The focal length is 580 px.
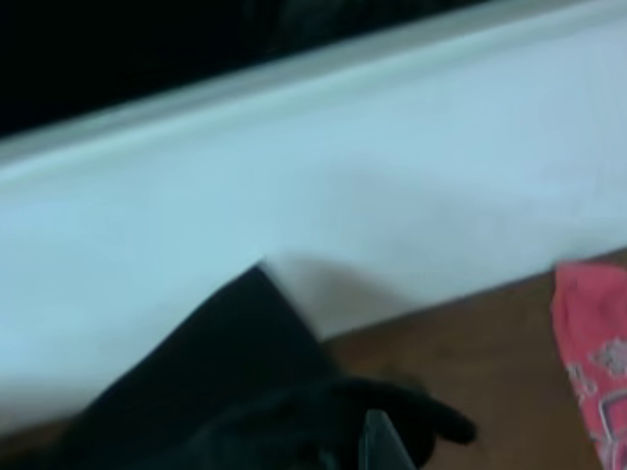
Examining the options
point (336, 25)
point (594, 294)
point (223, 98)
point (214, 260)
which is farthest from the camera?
point (594, 294)

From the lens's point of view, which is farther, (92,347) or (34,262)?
(92,347)

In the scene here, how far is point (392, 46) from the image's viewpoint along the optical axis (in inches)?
21.09

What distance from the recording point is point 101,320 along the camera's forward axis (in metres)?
0.679

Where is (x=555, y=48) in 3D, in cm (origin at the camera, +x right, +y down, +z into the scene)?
(23.8, -18.3, 55.2)

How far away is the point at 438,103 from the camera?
569mm

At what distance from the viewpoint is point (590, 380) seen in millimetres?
646

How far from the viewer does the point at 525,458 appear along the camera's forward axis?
2.003 ft

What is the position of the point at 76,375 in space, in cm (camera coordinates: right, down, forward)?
(-29.7, 17.8, 73.5)

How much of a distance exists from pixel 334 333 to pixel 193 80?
37.1 centimetres

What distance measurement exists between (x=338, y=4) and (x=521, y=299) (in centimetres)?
44.2

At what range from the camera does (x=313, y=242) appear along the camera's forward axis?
0.659 meters

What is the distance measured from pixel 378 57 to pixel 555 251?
389 millimetres

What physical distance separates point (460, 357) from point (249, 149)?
375 millimetres

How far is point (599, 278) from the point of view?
70.1 cm

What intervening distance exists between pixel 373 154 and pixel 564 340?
1.122ft

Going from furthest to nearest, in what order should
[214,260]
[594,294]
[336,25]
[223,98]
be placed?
[594,294]
[214,260]
[336,25]
[223,98]

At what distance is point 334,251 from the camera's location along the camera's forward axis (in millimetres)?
674

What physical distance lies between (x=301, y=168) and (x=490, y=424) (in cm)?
36.3

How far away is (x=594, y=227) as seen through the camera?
2.396 ft

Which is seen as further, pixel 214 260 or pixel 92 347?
pixel 92 347

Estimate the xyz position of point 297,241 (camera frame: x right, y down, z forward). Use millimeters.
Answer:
(-17, 7, 652)

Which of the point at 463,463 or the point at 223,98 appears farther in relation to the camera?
the point at 463,463
